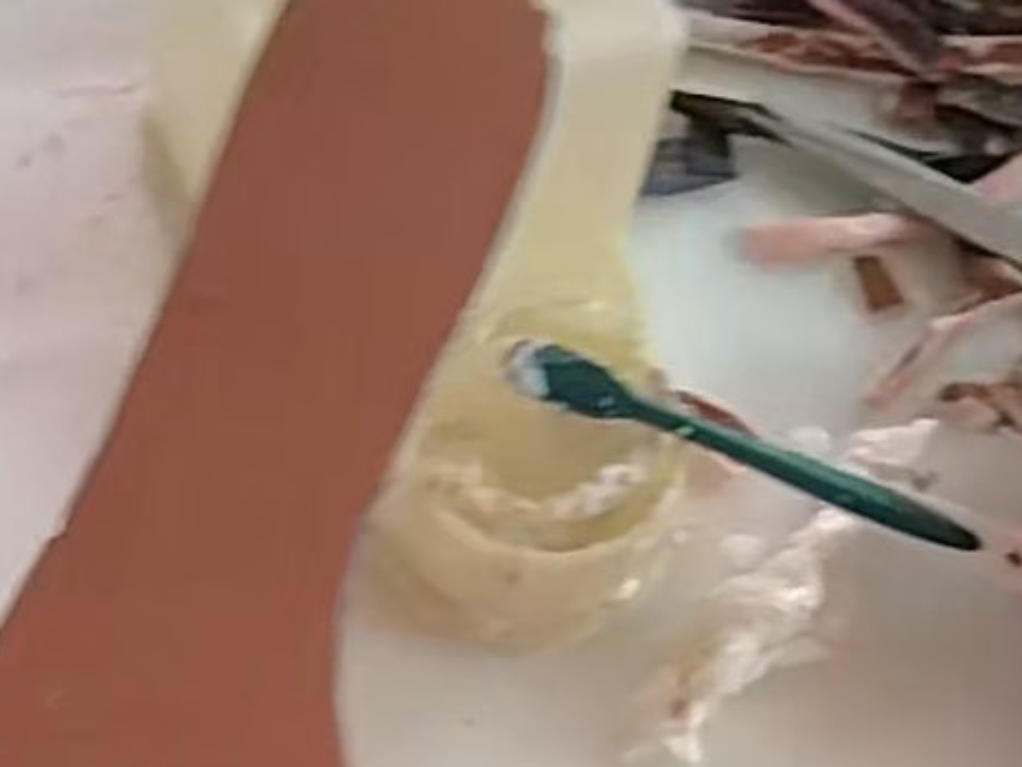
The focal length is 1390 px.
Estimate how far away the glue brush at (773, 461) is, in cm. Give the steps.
Opposite edges: (511, 360), (983, 546)
Real span across the line of sight: about 12.1 cm
Apparent span = sqrt((983 - 511)^2 + (546 - 360)^2) = 507 px
Distance from the camera = focal length * real span / apparent span = 1390 * 12.1 / 507 = 33.2 cm
